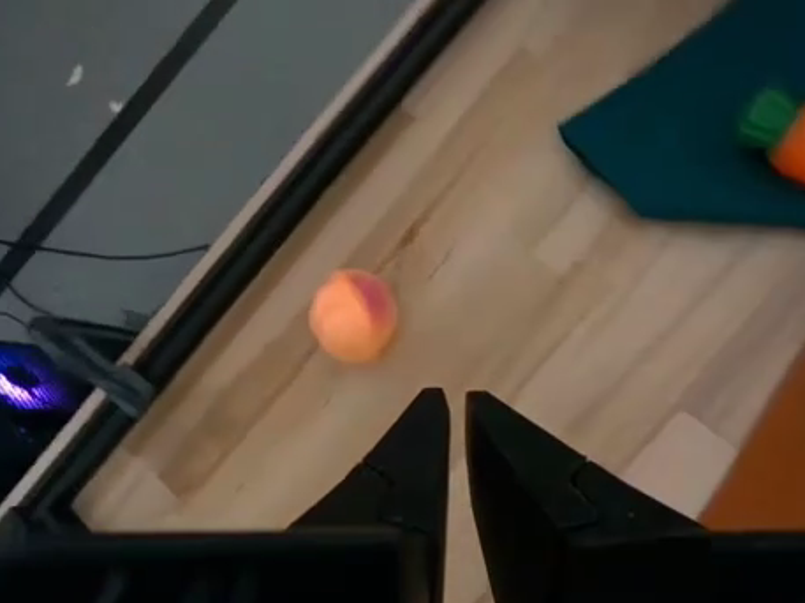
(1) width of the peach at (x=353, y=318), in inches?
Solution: 2.0 inches
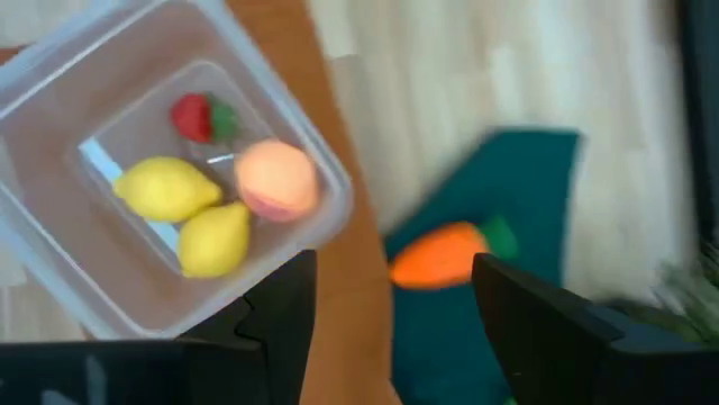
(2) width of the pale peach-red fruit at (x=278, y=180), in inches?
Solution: 2.0 inches
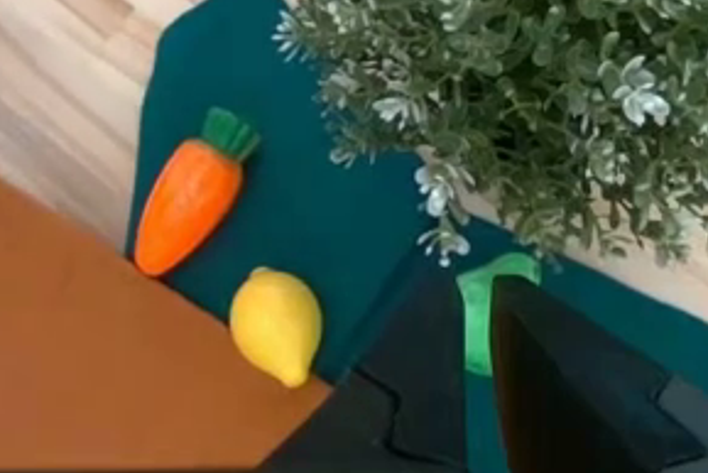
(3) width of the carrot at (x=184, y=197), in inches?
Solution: 1.6 inches
